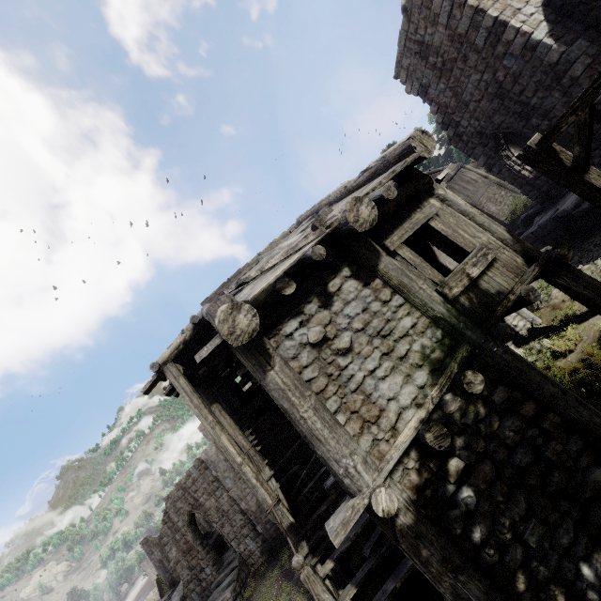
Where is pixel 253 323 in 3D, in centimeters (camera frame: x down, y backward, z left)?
(31, -403, 64)

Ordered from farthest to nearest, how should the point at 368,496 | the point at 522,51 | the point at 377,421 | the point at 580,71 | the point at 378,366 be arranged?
the point at 522,51 → the point at 580,71 → the point at 378,366 → the point at 377,421 → the point at 368,496

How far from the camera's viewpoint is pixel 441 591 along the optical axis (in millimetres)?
3484

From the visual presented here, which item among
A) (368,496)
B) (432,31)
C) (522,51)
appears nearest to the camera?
(368,496)

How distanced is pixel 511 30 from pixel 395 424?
1358 centimetres

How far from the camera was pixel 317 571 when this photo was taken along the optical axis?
7039 mm

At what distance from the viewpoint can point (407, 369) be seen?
4.48 m

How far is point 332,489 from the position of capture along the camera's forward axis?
5.07m

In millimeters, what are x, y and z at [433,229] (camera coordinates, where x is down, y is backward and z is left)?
(-1345, -5699, -2520)

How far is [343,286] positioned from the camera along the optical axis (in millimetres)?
5066

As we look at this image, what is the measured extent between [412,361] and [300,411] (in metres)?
1.85

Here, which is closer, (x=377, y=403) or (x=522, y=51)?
(x=377, y=403)

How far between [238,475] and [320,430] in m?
18.3

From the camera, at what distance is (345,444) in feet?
13.0

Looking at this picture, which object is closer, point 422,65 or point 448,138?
point 422,65

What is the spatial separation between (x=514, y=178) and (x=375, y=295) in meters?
14.4

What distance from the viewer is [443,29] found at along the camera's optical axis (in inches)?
459

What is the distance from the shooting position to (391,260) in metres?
5.07

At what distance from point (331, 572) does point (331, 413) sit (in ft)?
20.7

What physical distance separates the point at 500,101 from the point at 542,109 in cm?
158

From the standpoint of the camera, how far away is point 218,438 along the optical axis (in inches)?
340

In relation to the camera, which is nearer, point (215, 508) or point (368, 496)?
point (368, 496)

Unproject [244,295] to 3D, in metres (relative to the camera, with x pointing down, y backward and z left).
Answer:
(-0.09, -5.25, 0.98)
